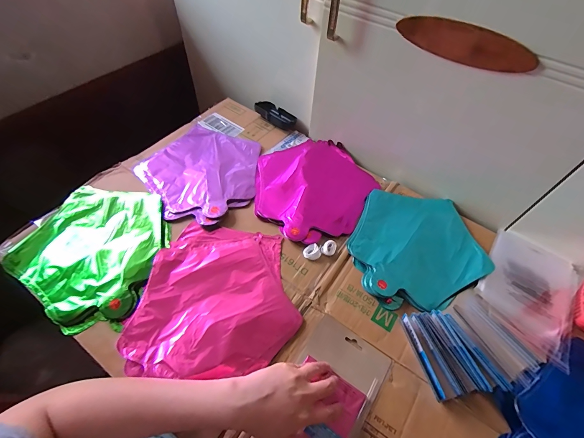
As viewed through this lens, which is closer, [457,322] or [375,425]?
[375,425]

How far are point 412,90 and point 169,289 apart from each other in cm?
56.4

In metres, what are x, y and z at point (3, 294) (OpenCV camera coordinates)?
(-0.992, 0.259, 1.042)

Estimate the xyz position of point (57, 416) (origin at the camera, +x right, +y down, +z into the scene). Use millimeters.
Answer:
(-228, 192, 294)

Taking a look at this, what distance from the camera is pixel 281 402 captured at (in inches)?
13.53

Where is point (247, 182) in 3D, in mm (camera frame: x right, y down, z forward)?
(-90, -74, 615)

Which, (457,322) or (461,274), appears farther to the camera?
(461,274)

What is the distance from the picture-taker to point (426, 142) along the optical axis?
63.3cm

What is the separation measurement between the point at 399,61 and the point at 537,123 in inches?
10.57

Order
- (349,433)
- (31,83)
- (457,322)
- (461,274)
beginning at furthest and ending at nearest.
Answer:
(31,83)
(461,274)
(457,322)
(349,433)

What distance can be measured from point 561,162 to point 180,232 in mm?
680

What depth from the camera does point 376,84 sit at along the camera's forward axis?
58.7 cm

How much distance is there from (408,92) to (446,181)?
204 millimetres

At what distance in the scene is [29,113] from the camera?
787 mm

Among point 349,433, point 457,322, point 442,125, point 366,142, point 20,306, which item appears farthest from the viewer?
point 20,306

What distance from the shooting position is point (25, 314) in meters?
1.13

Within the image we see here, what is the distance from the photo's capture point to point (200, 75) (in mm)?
962

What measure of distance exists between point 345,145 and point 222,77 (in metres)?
0.48

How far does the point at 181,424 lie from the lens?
1.059ft

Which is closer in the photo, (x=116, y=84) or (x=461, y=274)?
(x=461, y=274)

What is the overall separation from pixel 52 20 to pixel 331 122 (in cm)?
67.1

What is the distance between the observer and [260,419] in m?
0.33

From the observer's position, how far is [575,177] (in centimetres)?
53.0
